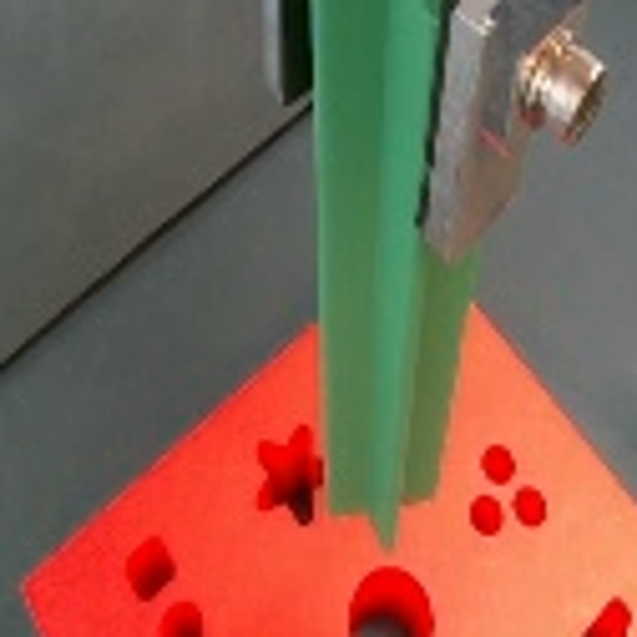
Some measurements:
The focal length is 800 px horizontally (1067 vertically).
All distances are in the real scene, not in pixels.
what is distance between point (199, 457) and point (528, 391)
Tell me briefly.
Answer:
roughly 158 mm
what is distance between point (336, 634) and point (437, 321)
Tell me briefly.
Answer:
roughly 184 mm
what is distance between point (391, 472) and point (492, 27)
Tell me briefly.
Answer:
roughly 114 mm
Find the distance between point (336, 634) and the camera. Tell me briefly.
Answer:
Looks like 336 mm.
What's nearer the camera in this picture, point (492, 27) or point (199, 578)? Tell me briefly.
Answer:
Closer: point (492, 27)
